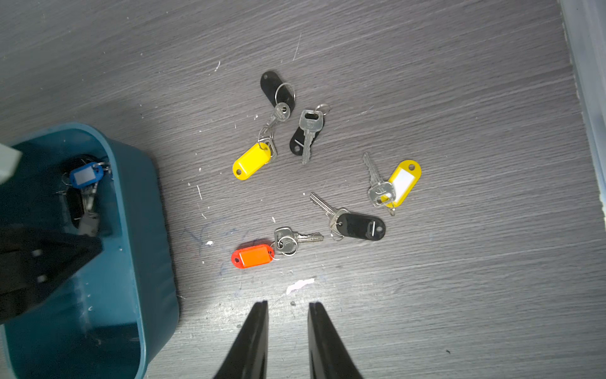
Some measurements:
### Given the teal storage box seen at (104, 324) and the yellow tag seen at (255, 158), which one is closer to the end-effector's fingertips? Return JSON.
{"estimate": "yellow tag"}

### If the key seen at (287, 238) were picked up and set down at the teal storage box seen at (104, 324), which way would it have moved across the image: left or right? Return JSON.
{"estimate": "left"}

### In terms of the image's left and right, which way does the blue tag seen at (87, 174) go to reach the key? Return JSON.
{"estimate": "right"}

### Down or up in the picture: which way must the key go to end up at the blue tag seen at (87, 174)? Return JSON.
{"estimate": "up"}

